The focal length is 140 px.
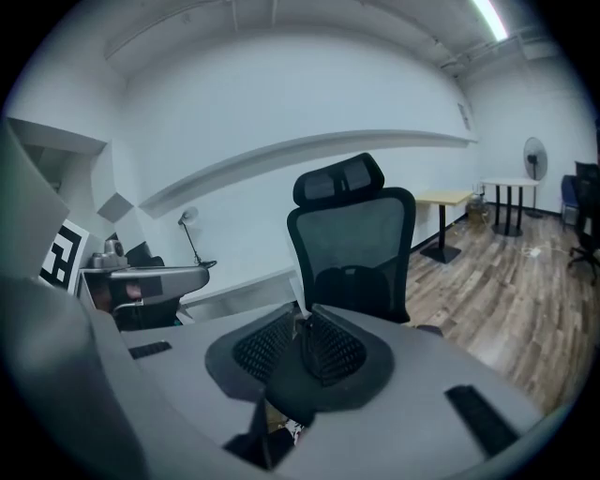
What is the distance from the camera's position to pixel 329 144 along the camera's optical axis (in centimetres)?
109.4

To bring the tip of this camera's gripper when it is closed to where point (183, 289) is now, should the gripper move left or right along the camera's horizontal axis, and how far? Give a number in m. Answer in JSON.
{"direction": "left", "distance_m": 0.118}

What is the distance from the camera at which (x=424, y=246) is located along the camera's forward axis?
153.8 centimetres

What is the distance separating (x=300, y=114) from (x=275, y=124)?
0.699 ft

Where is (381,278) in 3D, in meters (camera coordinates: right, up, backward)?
(0.288, -0.152, -0.466)

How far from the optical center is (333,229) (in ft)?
1.841

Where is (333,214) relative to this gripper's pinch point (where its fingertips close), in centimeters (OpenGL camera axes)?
(13.2, 14.6, -44.9)

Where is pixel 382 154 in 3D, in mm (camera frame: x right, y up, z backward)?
(818, 842, -1197)

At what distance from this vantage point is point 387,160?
1222 millimetres

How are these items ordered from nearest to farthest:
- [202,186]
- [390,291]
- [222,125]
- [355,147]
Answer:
1. [390,291]
2. [222,125]
3. [202,186]
4. [355,147]

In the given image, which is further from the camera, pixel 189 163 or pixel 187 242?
pixel 187 242

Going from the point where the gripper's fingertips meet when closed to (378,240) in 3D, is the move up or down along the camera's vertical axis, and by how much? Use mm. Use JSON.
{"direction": "up", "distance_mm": 41}

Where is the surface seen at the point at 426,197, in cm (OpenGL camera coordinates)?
(131.2, 42.3, -118.4)

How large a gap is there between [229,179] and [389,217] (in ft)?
3.655

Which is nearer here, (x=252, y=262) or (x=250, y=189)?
(x=252, y=262)

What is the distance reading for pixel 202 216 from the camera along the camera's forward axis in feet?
3.328

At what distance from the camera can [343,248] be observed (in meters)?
0.542

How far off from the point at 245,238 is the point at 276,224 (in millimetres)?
283

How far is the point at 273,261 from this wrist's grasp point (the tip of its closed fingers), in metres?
0.675

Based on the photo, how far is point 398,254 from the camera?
43.3 centimetres

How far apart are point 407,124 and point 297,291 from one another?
1882mm

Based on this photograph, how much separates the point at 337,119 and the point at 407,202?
0.998 metres

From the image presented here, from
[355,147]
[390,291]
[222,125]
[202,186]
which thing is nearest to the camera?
[390,291]

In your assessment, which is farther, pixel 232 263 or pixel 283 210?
pixel 283 210

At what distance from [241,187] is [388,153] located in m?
1.471

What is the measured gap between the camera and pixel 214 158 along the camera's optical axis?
33.02 inches

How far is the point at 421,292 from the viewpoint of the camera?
3.313ft
